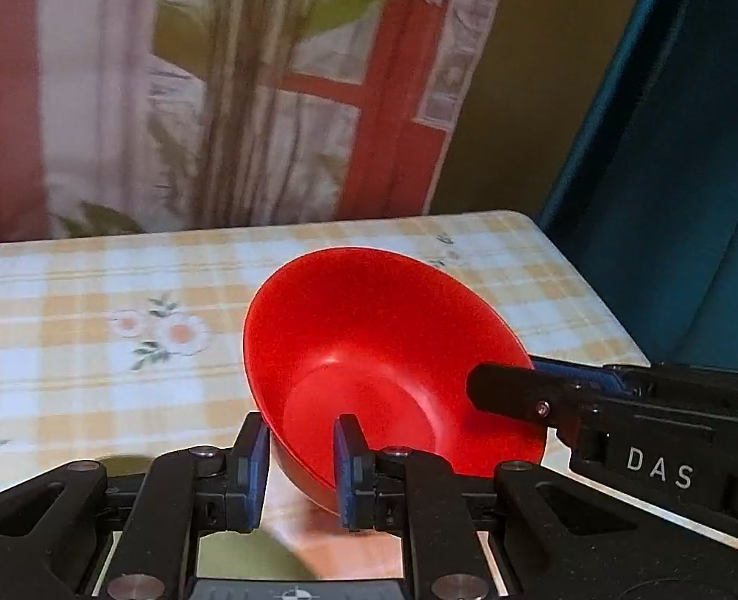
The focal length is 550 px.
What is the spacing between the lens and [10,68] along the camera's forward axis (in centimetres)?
32.6

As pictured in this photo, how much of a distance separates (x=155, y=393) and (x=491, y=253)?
32.1 cm

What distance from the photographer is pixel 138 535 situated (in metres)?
0.068

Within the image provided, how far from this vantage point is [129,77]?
0.371m

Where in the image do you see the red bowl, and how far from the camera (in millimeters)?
(383, 358), 218 millimeters

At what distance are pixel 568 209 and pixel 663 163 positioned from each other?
16.1 cm

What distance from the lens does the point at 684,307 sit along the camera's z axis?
17.80 inches

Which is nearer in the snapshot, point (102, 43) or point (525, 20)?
point (102, 43)

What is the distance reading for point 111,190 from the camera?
1.421 ft

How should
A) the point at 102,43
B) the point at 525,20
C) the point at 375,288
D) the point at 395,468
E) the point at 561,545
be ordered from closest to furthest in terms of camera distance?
1. the point at 561,545
2. the point at 395,468
3. the point at 375,288
4. the point at 102,43
5. the point at 525,20

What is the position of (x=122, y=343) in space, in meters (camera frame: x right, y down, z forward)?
(-0.150, 0.028, 0.315)

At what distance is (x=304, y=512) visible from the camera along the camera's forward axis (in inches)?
10.28

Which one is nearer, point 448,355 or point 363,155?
point 448,355

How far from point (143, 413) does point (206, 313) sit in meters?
0.089

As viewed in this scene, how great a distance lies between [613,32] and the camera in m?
0.493

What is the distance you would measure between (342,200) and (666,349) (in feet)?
1.120

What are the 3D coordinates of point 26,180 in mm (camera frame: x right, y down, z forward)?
(-288, -102, 396)

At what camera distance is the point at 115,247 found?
1.240ft
